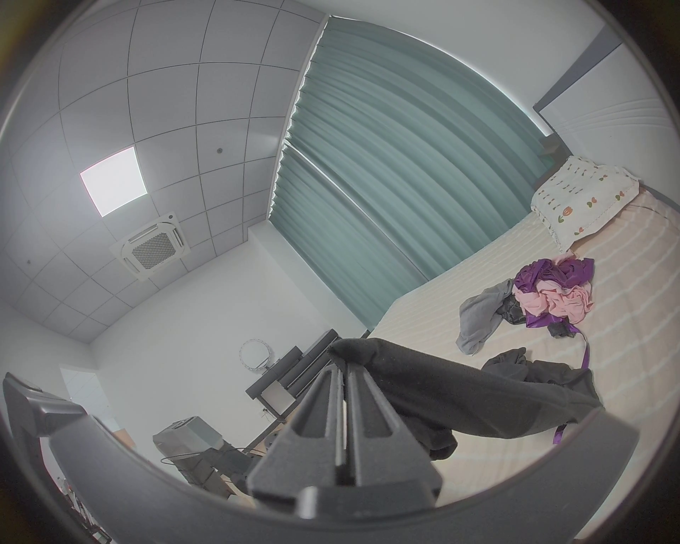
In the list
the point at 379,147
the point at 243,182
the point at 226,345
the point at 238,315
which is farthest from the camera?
the point at 238,315

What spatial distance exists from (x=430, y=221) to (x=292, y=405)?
10.204ft

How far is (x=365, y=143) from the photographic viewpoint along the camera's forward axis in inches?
61.88

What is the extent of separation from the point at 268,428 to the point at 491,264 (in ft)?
10.938

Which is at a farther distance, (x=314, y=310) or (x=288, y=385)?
(x=314, y=310)

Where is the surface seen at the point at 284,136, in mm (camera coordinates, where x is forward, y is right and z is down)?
(2072, -740, -1829)

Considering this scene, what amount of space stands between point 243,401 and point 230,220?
284.1 centimetres

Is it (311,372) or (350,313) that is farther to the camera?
(350,313)

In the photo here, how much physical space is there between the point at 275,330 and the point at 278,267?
3.570 feet

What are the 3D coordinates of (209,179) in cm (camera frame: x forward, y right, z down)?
(179.2, -157.4, -113.1)

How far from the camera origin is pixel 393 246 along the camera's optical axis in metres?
2.025

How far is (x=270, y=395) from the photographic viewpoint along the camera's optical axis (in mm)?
2391

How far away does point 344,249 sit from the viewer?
2.566 metres

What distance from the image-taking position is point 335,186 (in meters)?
2.074

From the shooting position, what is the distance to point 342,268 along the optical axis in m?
2.794

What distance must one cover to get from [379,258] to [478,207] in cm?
124.3

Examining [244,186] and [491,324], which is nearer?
[491,324]

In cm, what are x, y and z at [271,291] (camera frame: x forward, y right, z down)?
(319.0, -122.6, 34.3)

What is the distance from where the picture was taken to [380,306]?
8.884ft

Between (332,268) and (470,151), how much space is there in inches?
92.94

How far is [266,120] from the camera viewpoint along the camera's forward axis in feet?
5.610

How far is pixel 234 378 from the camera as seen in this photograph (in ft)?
7.692

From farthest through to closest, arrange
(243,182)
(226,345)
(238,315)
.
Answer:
(238,315), (226,345), (243,182)
